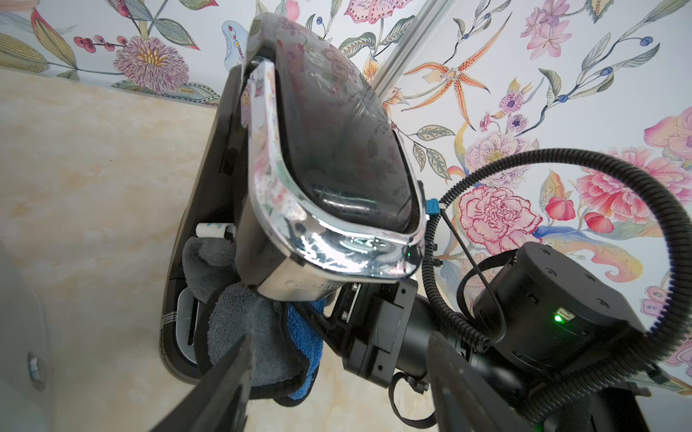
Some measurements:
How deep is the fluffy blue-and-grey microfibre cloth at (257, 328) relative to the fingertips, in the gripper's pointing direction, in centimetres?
5.5 centimeters
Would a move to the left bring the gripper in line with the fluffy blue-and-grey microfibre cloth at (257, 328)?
yes
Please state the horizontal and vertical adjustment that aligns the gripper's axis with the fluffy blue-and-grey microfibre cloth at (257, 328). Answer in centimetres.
6.0 centimeters to the left, 5.8 centimeters down
